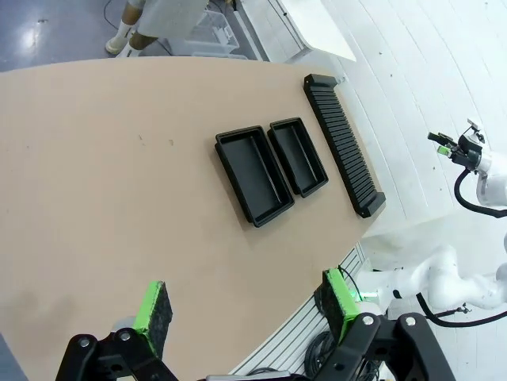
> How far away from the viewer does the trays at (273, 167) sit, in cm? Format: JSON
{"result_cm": 61.8}
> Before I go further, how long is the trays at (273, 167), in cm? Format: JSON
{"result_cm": 19.1}
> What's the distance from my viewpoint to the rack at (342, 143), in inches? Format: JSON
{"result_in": 34.7}
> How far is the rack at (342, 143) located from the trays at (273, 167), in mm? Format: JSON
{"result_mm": 373}
